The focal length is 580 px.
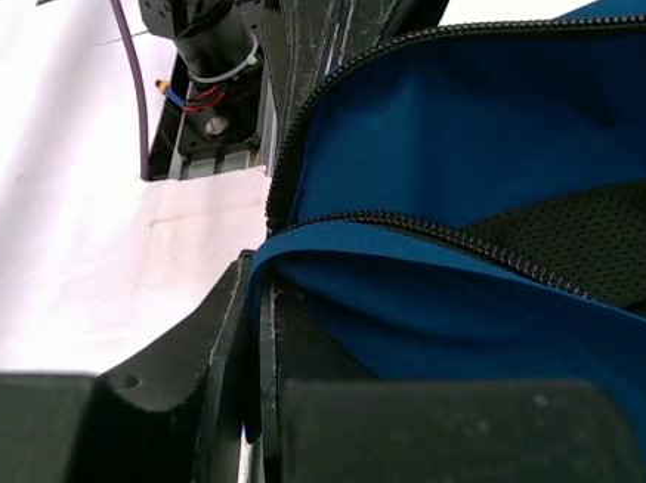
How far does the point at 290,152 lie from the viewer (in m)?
0.16

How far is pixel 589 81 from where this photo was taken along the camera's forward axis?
0.19m

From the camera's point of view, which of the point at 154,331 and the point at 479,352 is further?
the point at 154,331

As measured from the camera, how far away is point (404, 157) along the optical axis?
16.8 centimetres

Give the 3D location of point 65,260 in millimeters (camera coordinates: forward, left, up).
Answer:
(441, 201, -15)

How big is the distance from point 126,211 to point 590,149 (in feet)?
1.15

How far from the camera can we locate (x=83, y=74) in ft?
1.97

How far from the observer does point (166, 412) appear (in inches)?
1.68

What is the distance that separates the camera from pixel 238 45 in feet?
1.52

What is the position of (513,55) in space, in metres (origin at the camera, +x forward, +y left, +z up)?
(0.173, -0.057, 0.056)

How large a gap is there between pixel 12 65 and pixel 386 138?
66.9 centimetres

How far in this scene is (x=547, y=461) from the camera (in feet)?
0.11

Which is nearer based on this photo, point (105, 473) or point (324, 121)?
point (105, 473)

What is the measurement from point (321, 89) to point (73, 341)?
313mm

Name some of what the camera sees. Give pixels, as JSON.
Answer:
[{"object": "zipper teeth", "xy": [485, 248]}]

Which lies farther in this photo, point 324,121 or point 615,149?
point 615,149

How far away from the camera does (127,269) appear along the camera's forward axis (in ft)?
1.36

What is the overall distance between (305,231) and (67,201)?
16.32 inches
